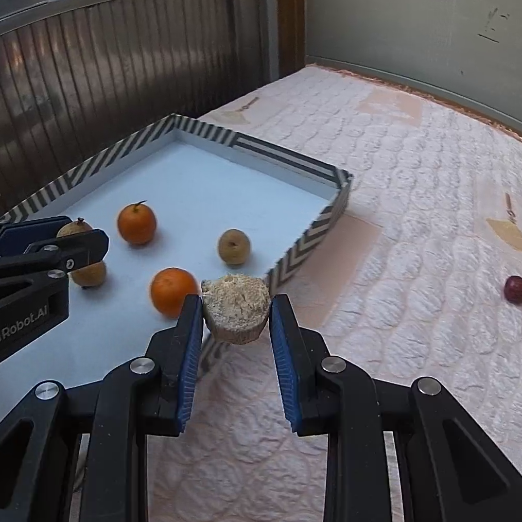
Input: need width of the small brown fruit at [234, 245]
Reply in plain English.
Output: Looks like 2.4 centimetres.
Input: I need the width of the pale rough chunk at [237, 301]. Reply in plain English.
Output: Looks like 2.4 centimetres.
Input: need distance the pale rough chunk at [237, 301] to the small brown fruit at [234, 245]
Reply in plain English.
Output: ~10.4 centimetres
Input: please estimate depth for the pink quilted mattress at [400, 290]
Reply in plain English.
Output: Around 20.3 centimetres.
